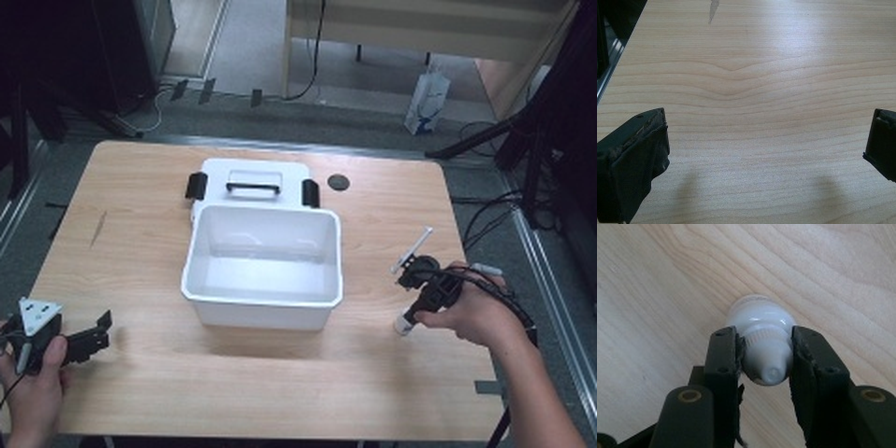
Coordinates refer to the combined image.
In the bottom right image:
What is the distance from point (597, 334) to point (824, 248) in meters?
0.132

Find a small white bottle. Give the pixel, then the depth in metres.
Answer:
(759, 312), 0.117 metres

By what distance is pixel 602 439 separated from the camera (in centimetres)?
6.0

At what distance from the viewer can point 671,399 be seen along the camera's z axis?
70 mm

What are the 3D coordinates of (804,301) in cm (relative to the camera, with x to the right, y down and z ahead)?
(3.2, -1.9, 15.7)

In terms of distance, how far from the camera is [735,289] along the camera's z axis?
154 millimetres

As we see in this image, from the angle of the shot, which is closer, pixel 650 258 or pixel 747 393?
pixel 650 258

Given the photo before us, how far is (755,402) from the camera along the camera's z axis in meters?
0.170

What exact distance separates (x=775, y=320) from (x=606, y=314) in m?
0.097

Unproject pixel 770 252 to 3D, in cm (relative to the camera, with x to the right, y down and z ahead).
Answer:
(1.2, -4.4, 15.0)

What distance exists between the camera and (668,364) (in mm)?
163

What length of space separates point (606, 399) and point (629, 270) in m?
0.077

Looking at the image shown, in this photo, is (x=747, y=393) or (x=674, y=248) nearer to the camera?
(x=674, y=248)

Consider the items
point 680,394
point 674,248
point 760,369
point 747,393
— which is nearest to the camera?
point 680,394

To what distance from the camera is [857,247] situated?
0.151 meters

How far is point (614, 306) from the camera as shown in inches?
6.05

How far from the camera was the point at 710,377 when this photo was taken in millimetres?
76

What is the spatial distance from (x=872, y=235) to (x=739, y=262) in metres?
0.071
